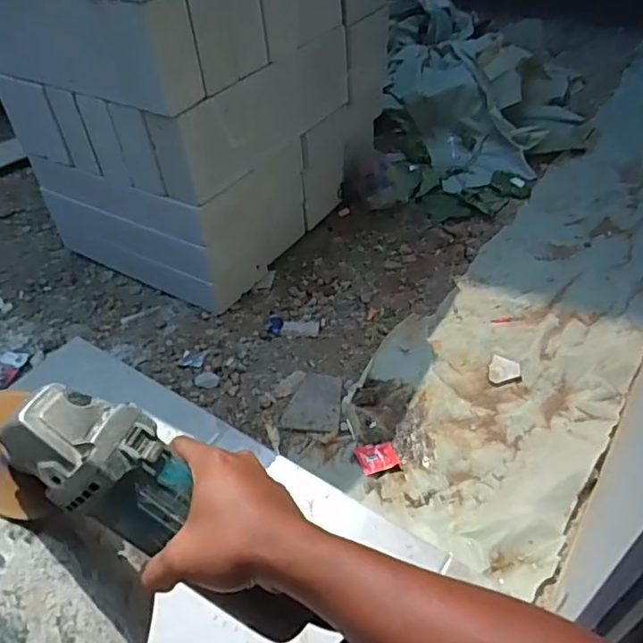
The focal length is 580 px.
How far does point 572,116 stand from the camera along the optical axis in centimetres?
188.4

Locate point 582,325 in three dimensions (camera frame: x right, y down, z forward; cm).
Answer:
(57.4, 0.9, 126.7)

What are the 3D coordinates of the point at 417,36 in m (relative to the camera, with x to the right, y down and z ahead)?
(0.390, -1.159, 2.345)

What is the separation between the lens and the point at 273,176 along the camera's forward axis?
136.4 cm

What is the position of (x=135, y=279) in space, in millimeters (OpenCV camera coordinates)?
(-489, -111, 1515)

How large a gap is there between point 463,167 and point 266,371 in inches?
37.23

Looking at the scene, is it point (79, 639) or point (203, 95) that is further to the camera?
point (203, 95)

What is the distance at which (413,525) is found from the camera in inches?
38.77

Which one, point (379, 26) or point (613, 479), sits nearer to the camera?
point (613, 479)

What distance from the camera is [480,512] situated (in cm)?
99.0

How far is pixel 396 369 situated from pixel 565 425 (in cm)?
34.8

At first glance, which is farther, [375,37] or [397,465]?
[375,37]

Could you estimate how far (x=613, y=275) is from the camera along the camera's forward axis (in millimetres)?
1376

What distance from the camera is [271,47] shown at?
1.213 metres

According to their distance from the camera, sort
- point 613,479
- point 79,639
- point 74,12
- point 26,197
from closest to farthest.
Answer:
point 79,639 < point 613,479 < point 74,12 < point 26,197

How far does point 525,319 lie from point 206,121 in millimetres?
806

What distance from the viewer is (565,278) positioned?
1395 mm

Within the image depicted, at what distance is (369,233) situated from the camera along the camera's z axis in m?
1.607

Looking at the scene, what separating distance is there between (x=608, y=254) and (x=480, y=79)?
74.5cm

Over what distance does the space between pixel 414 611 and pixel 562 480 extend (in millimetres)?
781

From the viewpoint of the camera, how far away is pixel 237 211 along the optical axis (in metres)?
1.296

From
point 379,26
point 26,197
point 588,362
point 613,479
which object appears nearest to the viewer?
point 613,479

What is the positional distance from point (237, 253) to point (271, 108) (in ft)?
1.088
